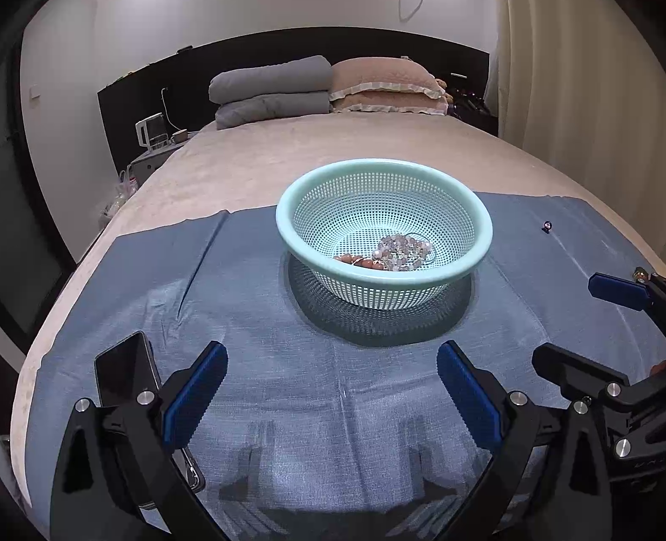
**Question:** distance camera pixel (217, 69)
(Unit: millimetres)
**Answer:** 1147 millimetres

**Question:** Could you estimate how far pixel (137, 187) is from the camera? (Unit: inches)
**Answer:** 47.7 inches

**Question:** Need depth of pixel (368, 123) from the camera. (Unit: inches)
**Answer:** 35.0 inches

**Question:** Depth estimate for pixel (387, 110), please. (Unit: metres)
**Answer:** 1.196 metres

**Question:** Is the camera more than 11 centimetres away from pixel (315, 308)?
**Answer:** yes

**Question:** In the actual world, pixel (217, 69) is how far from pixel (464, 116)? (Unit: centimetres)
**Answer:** 161.3 centimetres

